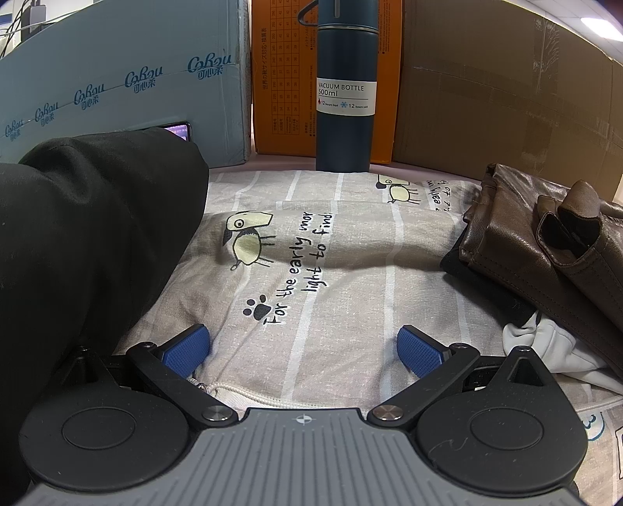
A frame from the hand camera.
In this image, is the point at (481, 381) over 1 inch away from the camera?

yes

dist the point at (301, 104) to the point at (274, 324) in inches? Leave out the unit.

12.2

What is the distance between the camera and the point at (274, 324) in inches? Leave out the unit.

5.8

